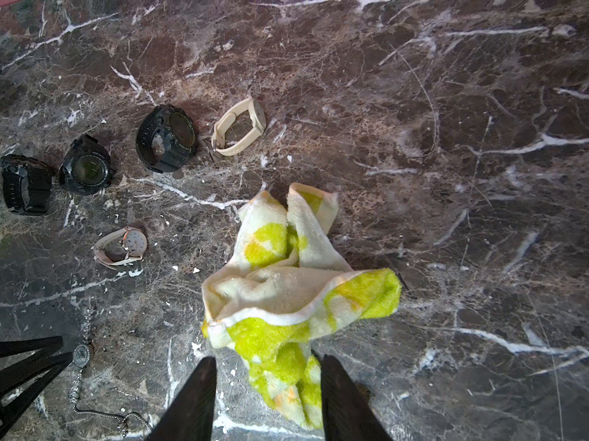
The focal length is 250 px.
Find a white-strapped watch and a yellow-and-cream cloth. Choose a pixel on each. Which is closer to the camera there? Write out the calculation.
White-strapped watch: at (250, 106), depth ≈ 26.6 cm
Yellow-and-cream cloth: at (287, 291), depth ≈ 19.5 cm
Comparison: 19.5 < 26.6
Closer to the camera: yellow-and-cream cloth
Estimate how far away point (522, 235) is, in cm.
21.6
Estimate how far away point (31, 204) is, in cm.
34.3
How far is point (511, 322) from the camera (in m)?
0.209
